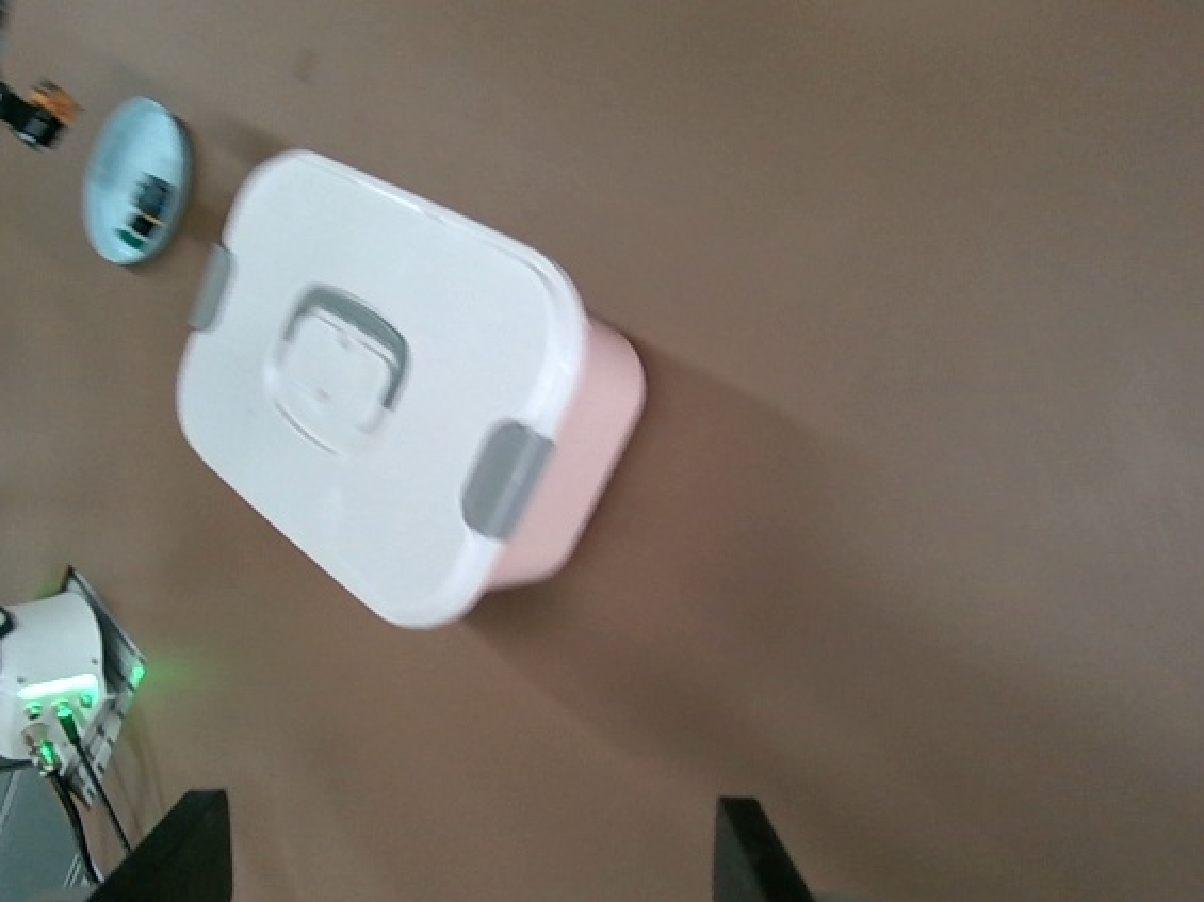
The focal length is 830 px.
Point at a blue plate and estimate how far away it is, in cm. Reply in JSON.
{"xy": [137, 180], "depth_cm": 94.2}
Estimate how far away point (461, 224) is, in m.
0.492
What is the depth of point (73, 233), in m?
1.040
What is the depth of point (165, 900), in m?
0.123
